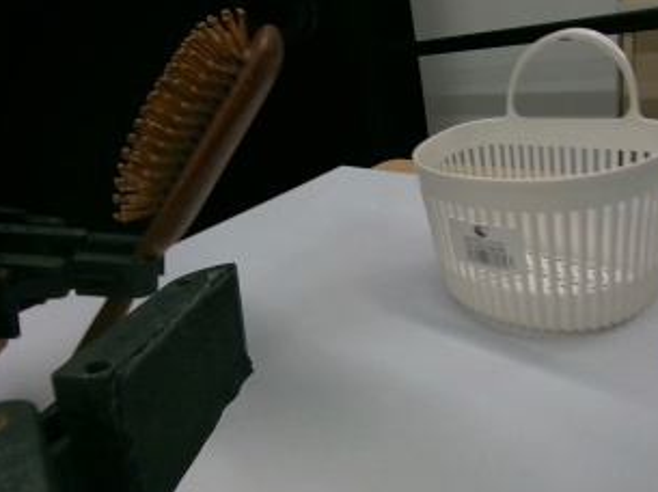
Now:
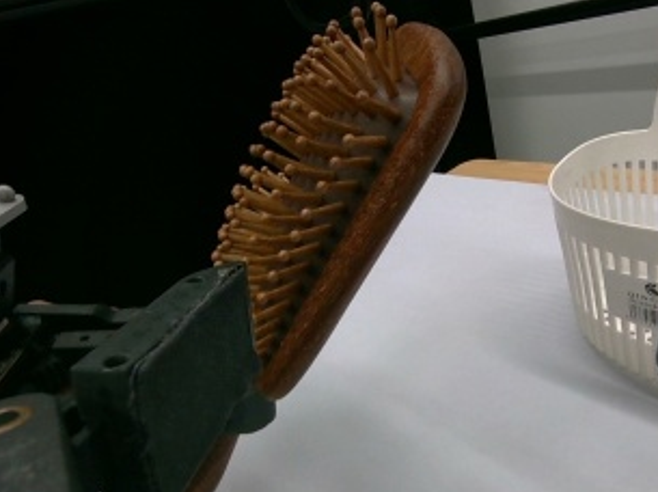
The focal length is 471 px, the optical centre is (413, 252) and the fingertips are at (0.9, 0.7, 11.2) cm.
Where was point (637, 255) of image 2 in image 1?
[467, 202]
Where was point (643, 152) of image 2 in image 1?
[502, 136]
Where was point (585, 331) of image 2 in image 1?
[446, 282]
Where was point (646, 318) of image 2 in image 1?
[477, 258]
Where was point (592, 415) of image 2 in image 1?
[439, 344]
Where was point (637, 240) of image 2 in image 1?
[465, 189]
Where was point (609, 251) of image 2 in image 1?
[449, 201]
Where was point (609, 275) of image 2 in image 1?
[451, 223]
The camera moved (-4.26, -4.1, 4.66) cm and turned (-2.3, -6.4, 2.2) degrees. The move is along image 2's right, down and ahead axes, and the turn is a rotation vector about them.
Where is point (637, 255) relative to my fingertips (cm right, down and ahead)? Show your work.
In image 1: (467, 202)
Lens distortion: small
Corrected for the turn = (467, 202) rotated by (2.3, 6.4, -2.2) degrees = (519, 179)
Disparity in x = 519 - 637 = -118 px
Pixels from centre = 519 - 413 = 106 px
Depth = (focal length × move right - pixels from centre × move ahead) / disparity = (471 × (-4.26) - 106 × 4.66) / (-118) = (-2006.46 - 493.96) / (-118) = -2500.42 / (-118) = 21.2 cm
Right of the camera = (x - centre x) × depth / focal length = (637 - 413) × 21.2 / 471 = 10.1 cm
Down from the camera = (y - centre y) × depth / focal length = (255 - 252) × 21.2 / 471 = 0.1 cm
Offset = (right, down, depth) - fingertips = (10.1, 0.1, 21.2) - (0.9, 0.7, 11.2) = (9.2, -0.6, 10.0) cm
Between the fingers? no
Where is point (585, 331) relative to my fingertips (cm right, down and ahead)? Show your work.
In image 1: (446, 282)
Lens distortion: small
Corrected for the turn = (446, 282) rotated by (2.3, 6.4, -2.2) degrees = (500, 261)
Disparity in x = 500 - 585 = -85 px
Pixels from centre = 500 - 413 = 87 px
Depth = (focal length × move right - pixels from centre × move ahead) / disparity = (471 × (-4.26) - 87 × 4.66) / (-85) = (-2006.46 - 405.42) / (-85) = -2411.88 / (-85) = 28.4 cm
Right of the camera = (x - centre x) × depth / focal length = (585 - 413) × 28.4 / 471 = 10.4 cm
Down from the camera = (y - centre y) × depth / focal length = (331 - 252) × 28.4 / 471 = 4.8 cm
Offset = (right, down, depth) - fingertips = (10.4, 4.8, 28.4) - (0.9, 0.7, 11.2) = (9.5, 4.1, 17.2) cm
Between the fingers? no
